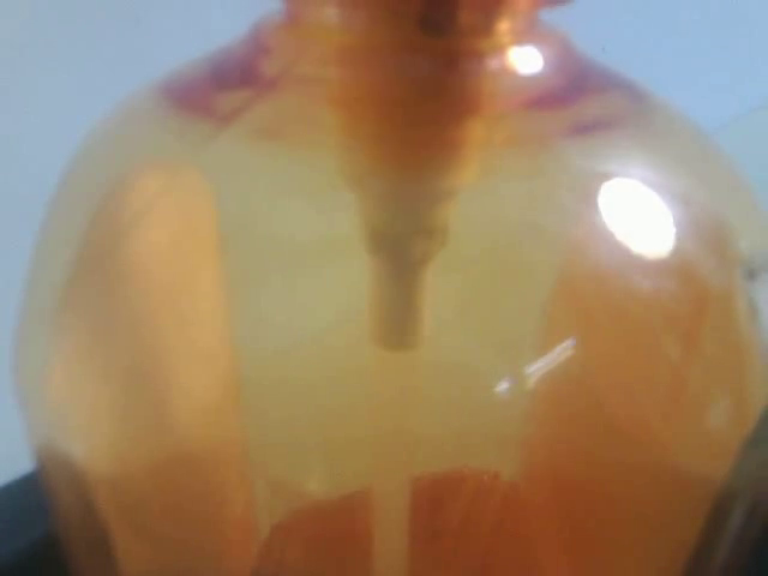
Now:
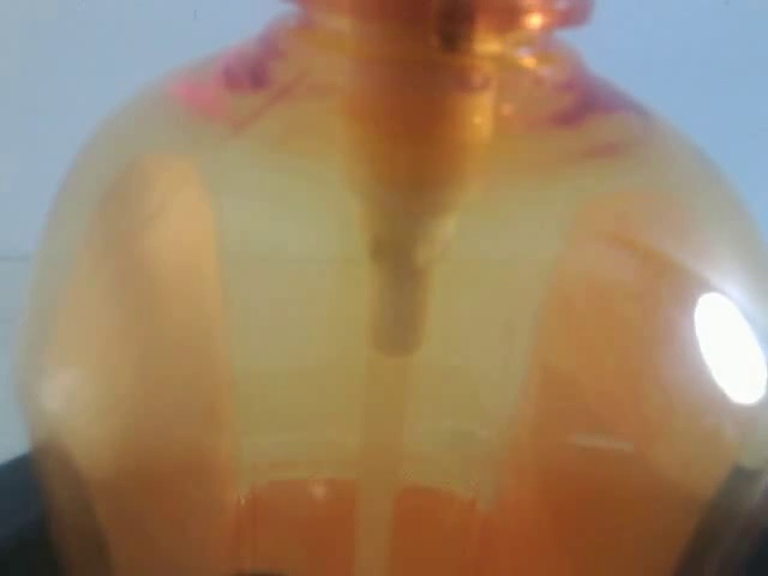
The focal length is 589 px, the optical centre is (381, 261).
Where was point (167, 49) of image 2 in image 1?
out of view
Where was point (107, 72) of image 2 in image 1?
out of view
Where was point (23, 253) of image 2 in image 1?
out of view
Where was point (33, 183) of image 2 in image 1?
out of view
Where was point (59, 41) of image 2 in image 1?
out of view
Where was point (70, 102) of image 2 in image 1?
out of view
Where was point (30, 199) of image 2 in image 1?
out of view
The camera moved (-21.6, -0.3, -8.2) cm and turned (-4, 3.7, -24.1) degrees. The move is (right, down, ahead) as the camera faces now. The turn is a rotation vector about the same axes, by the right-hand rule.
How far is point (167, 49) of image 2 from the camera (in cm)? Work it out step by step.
Match in image 1: out of view, so can't triangulate
Depth ≈ 36.2 cm
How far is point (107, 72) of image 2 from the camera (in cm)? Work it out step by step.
Match in image 1: out of view, so can't triangulate
Depth ≈ 36.2 cm
